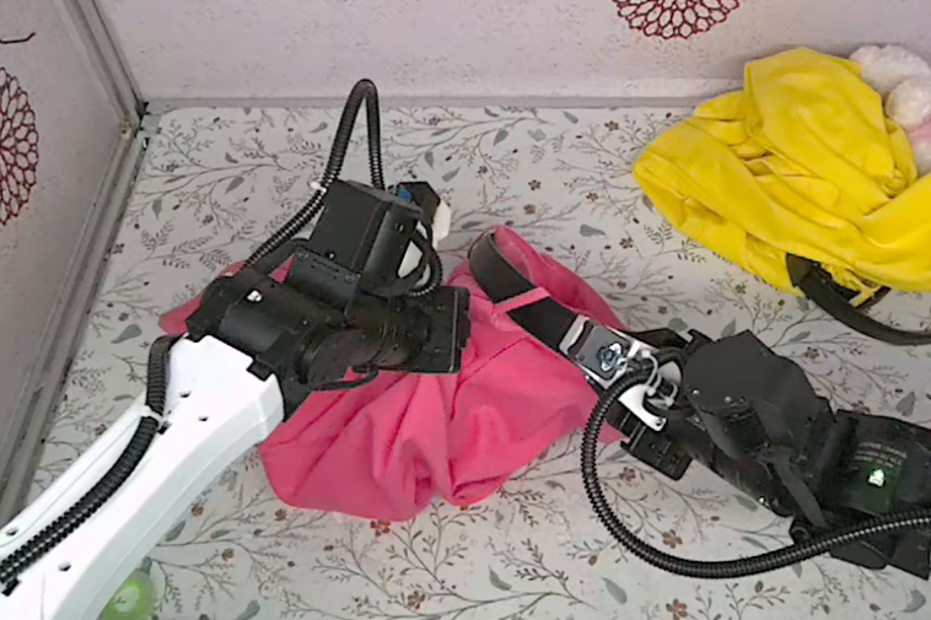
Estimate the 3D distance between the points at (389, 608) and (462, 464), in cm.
14.8
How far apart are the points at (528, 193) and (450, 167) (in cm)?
10.8
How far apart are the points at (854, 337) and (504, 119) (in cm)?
51.3
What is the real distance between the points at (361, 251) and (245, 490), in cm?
43.7
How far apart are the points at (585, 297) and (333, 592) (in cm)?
37.2
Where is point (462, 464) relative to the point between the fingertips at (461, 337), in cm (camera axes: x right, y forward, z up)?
-0.1, 3.4, -12.1
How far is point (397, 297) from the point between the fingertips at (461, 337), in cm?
14.0
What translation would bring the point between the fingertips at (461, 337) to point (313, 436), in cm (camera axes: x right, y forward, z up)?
-14.1, 5.8, -10.2
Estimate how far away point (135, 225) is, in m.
1.116
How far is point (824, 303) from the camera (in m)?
1.019
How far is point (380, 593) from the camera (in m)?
0.839
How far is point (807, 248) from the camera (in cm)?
99.5
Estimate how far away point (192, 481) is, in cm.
48.9
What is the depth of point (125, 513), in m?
0.448
